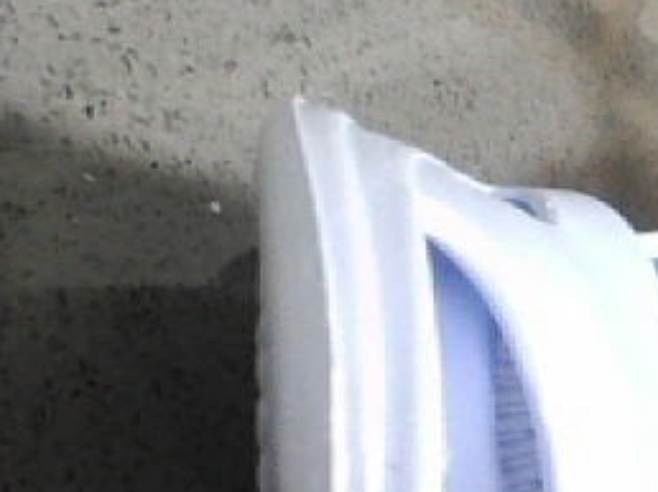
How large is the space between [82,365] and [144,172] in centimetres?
4.5

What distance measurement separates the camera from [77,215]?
0.742 ft

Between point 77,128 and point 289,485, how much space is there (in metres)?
0.134

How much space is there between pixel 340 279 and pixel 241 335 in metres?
0.139

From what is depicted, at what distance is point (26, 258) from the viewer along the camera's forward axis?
0.212 meters

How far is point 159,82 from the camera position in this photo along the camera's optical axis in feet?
0.841

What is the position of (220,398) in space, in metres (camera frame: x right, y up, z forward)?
(-0.021, -0.030, 0.248)

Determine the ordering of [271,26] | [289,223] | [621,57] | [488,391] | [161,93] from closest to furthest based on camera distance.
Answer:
[289,223], [488,391], [161,93], [271,26], [621,57]

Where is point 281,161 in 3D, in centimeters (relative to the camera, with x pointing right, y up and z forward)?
(-0.5, 0.9, 13.8)

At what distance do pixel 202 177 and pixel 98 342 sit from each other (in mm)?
52

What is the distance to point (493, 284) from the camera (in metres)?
0.149

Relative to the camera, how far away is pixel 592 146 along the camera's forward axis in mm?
483

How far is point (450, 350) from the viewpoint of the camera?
0.499 ft

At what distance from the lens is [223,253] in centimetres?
26.0

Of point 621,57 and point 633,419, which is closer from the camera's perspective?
point 633,419

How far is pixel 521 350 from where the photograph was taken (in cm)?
15.0

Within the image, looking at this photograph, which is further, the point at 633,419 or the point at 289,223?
the point at 633,419

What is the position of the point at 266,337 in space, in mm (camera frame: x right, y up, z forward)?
(-6, -9, 126)

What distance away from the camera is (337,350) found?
116mm

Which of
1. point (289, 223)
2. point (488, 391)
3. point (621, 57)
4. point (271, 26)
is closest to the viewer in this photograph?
point (289, 223)

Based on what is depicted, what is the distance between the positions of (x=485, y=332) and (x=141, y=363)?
0.093 meters

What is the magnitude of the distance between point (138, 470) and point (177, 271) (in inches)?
1.65
